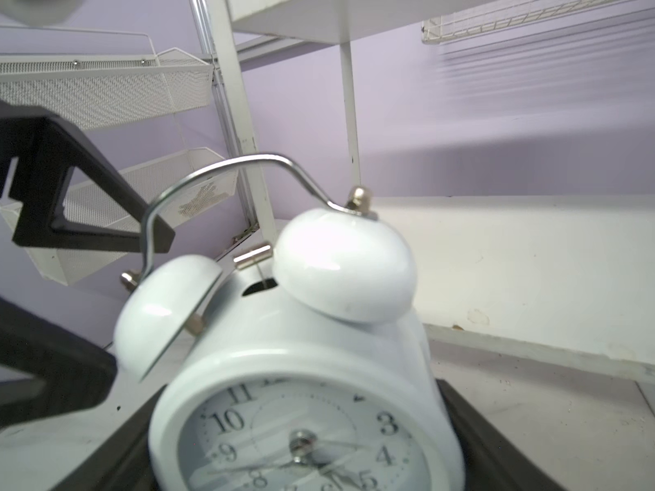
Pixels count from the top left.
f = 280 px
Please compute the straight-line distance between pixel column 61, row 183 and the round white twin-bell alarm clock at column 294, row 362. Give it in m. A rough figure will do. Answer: 0.16 m
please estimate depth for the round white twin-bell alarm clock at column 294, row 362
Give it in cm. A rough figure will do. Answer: 5 cm
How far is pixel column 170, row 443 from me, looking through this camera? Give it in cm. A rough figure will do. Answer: 6 cm
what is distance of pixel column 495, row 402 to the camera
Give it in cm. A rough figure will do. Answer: 30 cm
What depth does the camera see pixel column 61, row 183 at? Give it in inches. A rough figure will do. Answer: 5 in
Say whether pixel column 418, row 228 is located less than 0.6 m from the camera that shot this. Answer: Yes
